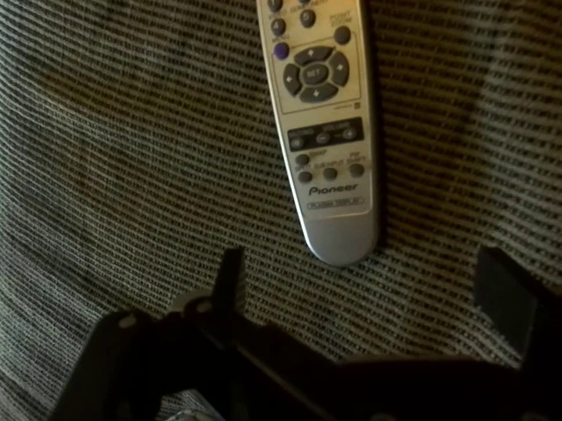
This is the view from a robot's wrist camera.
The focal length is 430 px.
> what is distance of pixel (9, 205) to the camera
about 318 millimeters
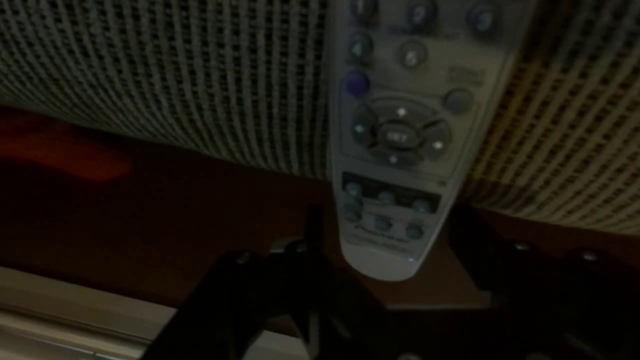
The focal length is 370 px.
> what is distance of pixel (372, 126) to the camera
about 111 millimeters
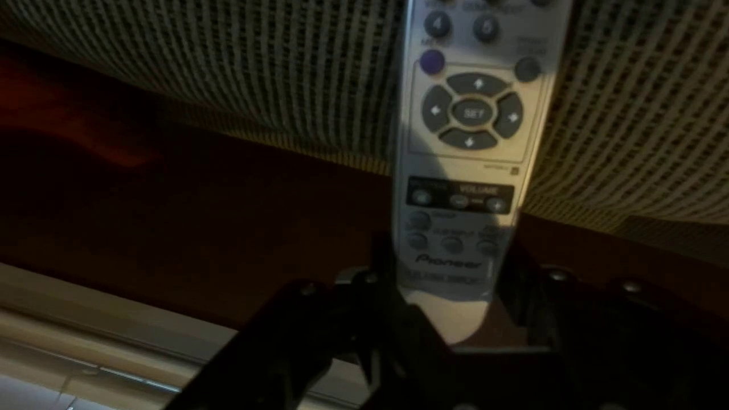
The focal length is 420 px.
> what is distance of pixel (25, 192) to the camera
about 410 millimeters
